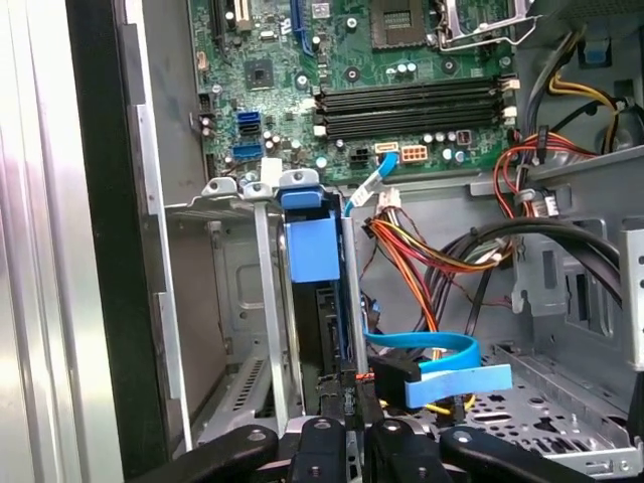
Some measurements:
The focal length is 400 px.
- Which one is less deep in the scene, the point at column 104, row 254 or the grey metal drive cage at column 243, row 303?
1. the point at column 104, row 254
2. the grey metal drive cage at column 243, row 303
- 1.
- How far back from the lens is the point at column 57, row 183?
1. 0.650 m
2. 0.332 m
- 2.
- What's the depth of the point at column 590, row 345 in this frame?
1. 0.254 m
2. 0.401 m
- 1.
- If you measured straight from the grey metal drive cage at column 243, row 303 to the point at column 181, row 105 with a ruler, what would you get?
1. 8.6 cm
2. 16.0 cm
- 2.
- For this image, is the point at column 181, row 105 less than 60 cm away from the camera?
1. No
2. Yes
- 2.
